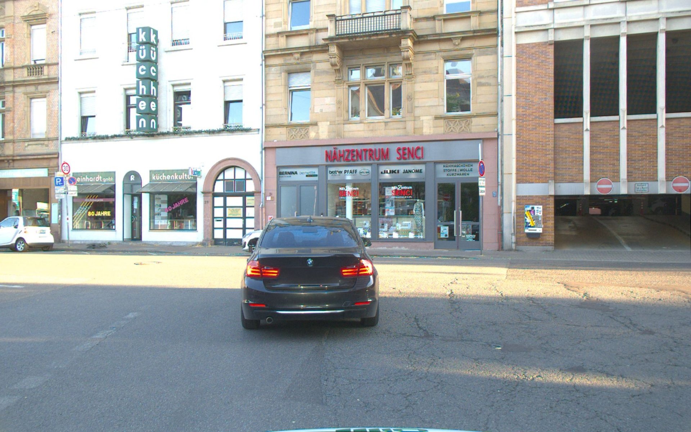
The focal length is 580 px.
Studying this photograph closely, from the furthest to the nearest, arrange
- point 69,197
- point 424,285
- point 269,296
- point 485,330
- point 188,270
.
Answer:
point 69,197
point 188,270
point 424,285
point 485,330
point 269,296

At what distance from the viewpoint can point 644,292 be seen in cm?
1064

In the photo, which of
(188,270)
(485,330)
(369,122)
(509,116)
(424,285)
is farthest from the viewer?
(369,122)

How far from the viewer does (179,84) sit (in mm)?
28454

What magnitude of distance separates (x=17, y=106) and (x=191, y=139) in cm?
1115

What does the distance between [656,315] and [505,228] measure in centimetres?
1542

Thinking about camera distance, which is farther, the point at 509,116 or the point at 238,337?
the point at 509,116

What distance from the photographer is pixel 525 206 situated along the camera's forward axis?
23.4 meters

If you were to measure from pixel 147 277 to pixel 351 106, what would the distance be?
17335mm

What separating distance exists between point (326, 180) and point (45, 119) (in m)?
16.5

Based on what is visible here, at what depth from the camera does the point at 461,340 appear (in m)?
6.93

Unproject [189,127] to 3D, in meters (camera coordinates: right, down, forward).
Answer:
(-9.58, -4.83, 34.55)

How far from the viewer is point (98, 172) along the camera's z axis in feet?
97.9

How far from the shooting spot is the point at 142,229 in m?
29.1

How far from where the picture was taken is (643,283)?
11.9 metres

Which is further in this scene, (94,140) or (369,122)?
(94,140)

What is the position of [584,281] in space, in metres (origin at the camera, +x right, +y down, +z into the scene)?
(4.92, 1.39, 12.26)

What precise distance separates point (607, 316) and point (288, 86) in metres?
20.9

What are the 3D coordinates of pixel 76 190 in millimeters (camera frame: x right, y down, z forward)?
(-13332, -1004, 28215)

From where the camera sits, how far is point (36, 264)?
59.2 ft

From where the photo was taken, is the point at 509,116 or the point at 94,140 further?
the point at 94,140

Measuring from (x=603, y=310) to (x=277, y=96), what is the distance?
20.5m

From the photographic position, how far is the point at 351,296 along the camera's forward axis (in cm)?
676
